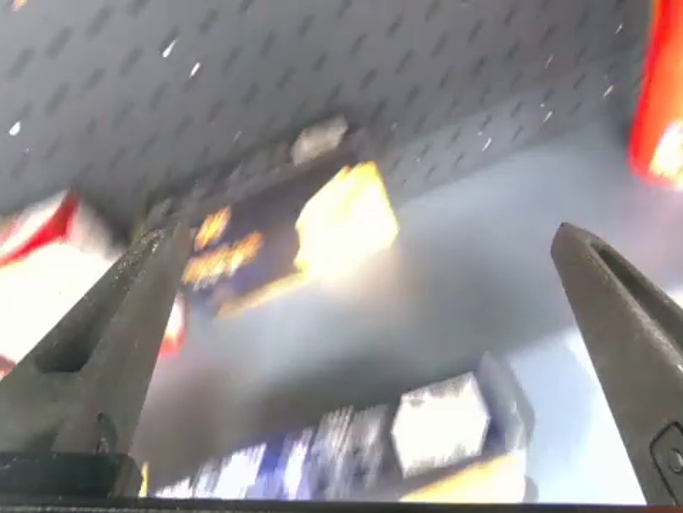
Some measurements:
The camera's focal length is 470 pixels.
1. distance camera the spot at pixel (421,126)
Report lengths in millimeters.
350 mm or so.
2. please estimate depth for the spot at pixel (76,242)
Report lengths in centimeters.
29.3 cm from the camera.
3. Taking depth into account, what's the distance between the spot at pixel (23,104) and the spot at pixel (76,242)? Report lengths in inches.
That's roughly 3.3 in.
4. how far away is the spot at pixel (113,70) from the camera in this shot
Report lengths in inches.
That's 10.5 in.
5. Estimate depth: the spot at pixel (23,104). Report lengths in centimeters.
The depth is 26.7 cm.
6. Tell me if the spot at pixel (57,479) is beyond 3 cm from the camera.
Yes.
